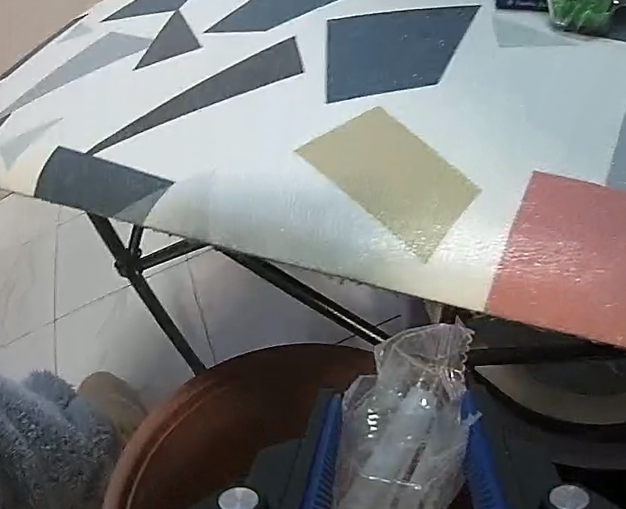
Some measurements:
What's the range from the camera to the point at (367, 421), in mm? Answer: 112 mm
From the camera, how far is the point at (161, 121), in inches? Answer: 11.1 in
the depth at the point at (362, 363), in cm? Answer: 32.8 cm
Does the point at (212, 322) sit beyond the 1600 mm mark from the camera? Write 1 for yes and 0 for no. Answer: 0
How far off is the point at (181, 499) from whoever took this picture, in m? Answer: 0.355 m
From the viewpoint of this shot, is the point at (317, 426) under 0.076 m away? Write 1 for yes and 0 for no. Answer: 0
